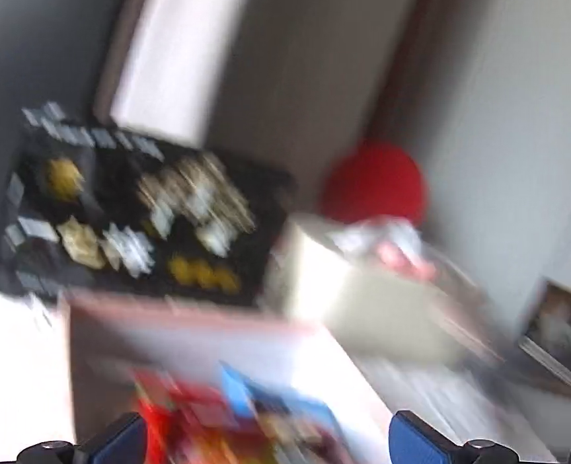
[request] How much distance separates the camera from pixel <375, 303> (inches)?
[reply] 18.5 in
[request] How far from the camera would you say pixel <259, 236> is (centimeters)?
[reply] 44.0 cm
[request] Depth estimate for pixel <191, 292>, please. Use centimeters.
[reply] 42.0 cm
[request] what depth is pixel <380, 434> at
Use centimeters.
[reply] 29.0 cm
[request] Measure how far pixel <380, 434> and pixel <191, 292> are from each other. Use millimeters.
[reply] 207 mm
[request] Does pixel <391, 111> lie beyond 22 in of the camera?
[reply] yes
